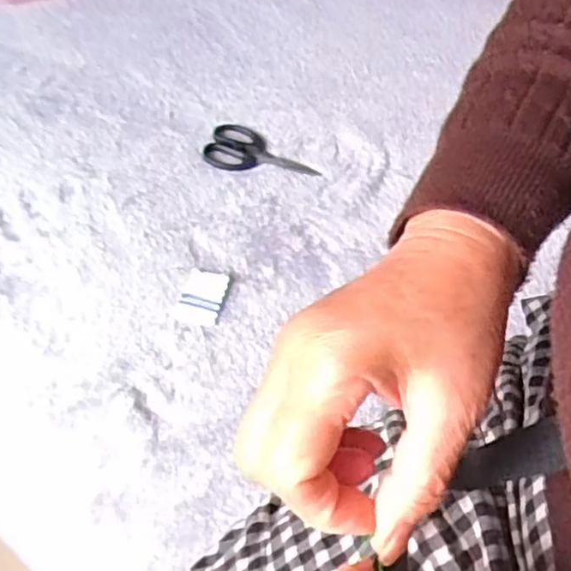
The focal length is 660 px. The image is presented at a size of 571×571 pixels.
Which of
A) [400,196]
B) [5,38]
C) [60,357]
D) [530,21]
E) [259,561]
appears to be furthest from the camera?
[5,38]

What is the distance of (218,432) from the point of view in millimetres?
477

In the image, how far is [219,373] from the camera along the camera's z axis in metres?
0.508

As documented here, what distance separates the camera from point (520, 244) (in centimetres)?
25.0

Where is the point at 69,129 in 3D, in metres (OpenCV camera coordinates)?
(-0.218, -0.158, 0.663)

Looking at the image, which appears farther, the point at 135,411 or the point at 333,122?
the point at 333,122

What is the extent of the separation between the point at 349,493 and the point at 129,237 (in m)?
0.398

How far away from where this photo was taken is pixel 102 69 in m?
0.733

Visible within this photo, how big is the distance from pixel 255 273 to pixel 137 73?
30.6 centimetres

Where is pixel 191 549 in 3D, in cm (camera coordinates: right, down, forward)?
(-6.0, 16.9, 43.2)

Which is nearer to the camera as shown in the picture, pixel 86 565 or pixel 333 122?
pixel 86 565

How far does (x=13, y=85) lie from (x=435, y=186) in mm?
588

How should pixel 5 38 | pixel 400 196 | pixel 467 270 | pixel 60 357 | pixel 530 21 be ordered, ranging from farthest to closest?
pixel 5 38
pixel 400 196
pixel 60 357
pixel 530 21
pixel 467 270

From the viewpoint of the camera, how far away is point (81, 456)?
0.465 m

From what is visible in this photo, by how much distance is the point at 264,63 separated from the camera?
0.755 metres

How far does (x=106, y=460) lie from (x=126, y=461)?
0.014 meters

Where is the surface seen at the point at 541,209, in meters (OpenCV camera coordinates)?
(0.101, -0.030, 0.259)

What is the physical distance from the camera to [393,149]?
67.2 cm

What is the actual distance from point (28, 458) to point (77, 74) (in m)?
0.437

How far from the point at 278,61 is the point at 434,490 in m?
0.623

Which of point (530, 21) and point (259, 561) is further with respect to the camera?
point (259, 561)

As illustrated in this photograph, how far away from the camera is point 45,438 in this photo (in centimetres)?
47.6

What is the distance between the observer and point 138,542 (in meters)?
0.435
